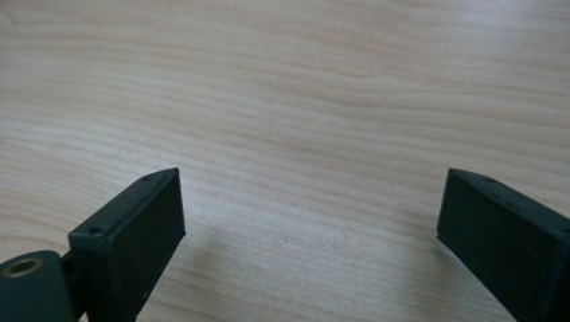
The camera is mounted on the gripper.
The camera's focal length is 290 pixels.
**Question:** How far is the surface at x=336, y=250 from me, looking through this camera (cm)? Use a full sentence.
**Answer:** The surface at x=336, y=250 has a depth from the camera of 11.2 centimeters.

**Question:** What's the extra depth of the surface at x=233, y=52 beyond the surface at x=377, y=167 (cm)? Use a full sentence.
**Answer:** The depth gap between the surface at x=377, y=167 and the farther surface at x=233, y=52 is 4.0 centimeters.

**Question:** Please identify which of the surface at x=202, y=184 and the surface at x=127, y=31 is nearest the camera. Use a full sentence.
**Answer:** The surface at x=202, y=184 and the surface at x=127, y=31 differ in depth, and the closer of them is the surface at x=202, y=184.

**Question:** Determine whether the surface at x=23, y=57 is positioned at a distance of less than 9.8 centimeters from the camera.
**Answer:** nope

**Question:** Depth of the surface at x=242, y=67 from the viewer (cm)? Use a full sentence.
**Answer:** The surface at x=242, y=67 sits 16.2 centimeters from the camera.

**Question:** Taking depth into account, what's the distance between the surface at x=233, y=52 and the surface at x=242, y=67 (cm)? Use a full sentence.
**Answer:** The surface at x=233, y=52 and the surface at x=242, y=67 sit about 1.4 centimeters from each other.

**Question:** Give the 3D distance separating the surface at x=202, y=184 and the surface at x=336, y=250. Give it in cm. Reply in plain English.
**Answer:** Straight-line distance, the surface at x=202, y=184 to the surface at x=336, y=250: 6.3 centimeters.

